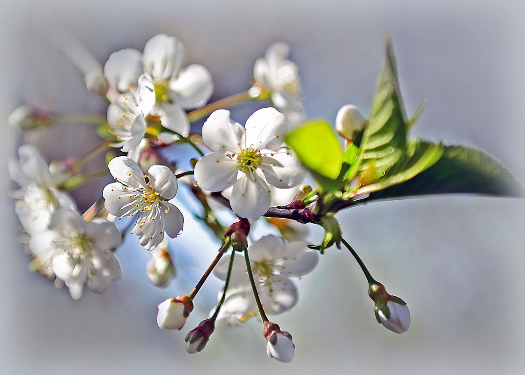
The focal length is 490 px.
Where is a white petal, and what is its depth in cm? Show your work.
Location: (250, 197)
Edges: (249, 174), (251, 219)
Apparent size = sqrt((251 - 249)^2 + (219 - 174)^2) = 45 px
Physical size ≈ 1.0 cm
Depth = focal length * physical size / apparent size = 490 * 1.0 / 45 = 10.9 cm
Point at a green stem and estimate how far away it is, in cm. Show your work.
Location: (255, 289)
Edges: (244, 250), (265, 324)
Apparent size = sqrt((265 - 244)^2 + (324 - 250)^2) = 77 px
Physical size ≈ 1.9 cm
Depth = focal length * physical size / apparent size = 490 * 1.9 / 77 = 12.1 cm
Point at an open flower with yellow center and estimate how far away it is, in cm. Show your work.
Location: (248, 160)
Edges: (222, 109), (269, 207)
Apparent size = sqrt((269 - 222)^2 + (207 - 109)^2) = 109 px
Physical size ≈ 2.6 cm
Depth = focal length * physical size / apparent size = 490 * 2.6 / 109 = 11.7 cm
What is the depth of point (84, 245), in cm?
13.9
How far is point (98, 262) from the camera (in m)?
0.14
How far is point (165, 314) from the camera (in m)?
0.12
